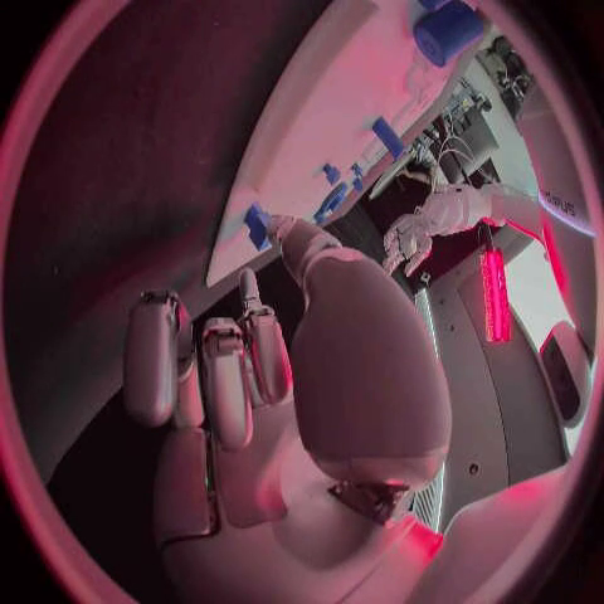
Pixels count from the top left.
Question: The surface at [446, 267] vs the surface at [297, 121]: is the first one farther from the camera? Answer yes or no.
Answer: Yes.

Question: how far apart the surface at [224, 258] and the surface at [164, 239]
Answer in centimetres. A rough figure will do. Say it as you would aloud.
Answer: Eight centimetres.

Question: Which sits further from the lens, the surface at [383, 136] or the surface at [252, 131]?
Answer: The surface at [383, 136].

